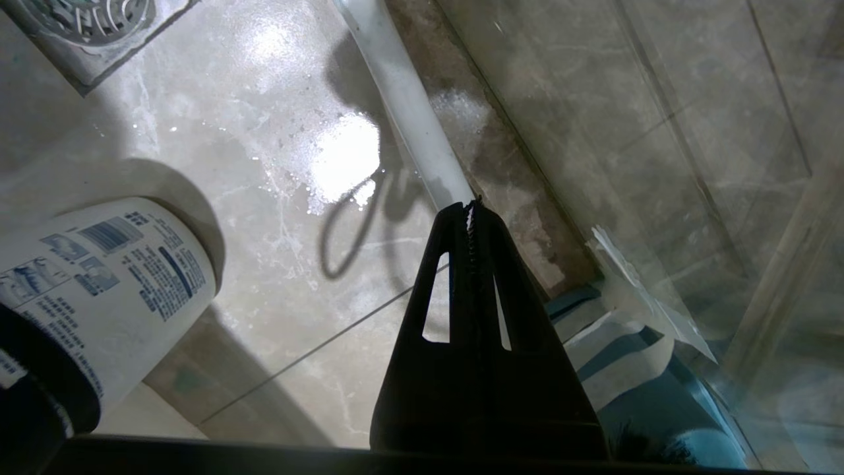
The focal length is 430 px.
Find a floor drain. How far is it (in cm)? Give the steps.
Position in the image: (92, 22)
Edge pixels: (40, 23), (143, 23)
Apparent span = 143 - 40 = 103 px
Real span ≈ 6.7 cm
Depth = focal length · real span / apparent span = 430 · 6.7 / 103 = 28.0 cm
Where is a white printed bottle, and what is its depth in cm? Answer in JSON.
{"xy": [107, 272], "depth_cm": 22.8}
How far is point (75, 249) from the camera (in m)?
0.223
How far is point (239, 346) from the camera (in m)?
0.347
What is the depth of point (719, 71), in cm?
26.4
